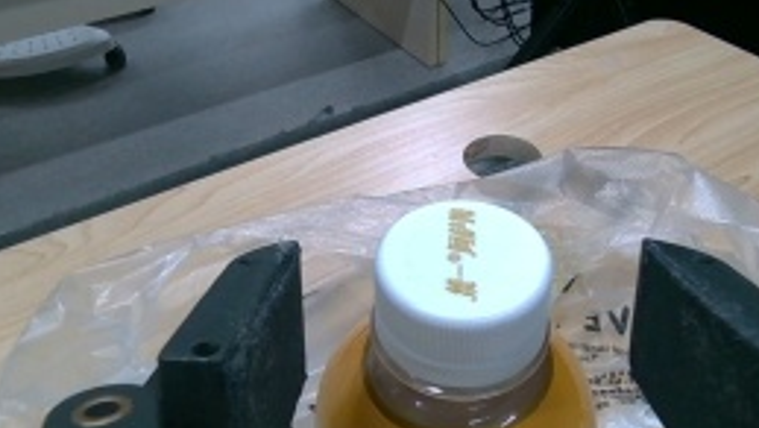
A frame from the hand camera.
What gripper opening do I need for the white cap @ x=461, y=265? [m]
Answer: 0.027 m or so.
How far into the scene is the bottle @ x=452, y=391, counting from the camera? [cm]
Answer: I'd say 10.5 cm.
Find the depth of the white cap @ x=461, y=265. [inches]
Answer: About 4.0 in from the camera.
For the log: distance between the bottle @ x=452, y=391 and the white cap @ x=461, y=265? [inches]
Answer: Roughly 0.8 in in a straight line.
